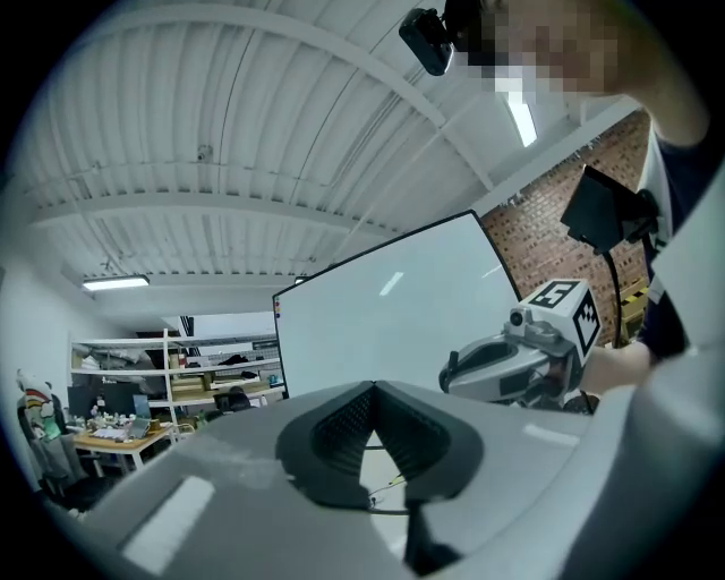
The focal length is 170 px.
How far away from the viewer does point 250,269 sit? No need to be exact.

Looks like 97 in.

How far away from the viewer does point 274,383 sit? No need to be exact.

Looks like 83 in.

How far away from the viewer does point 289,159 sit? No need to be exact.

Looks like 47 in.

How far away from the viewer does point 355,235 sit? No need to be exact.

Looks like 87 in.

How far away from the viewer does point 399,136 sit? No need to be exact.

Looks like 48 in.

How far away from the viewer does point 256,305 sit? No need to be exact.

Looks like 116 in.

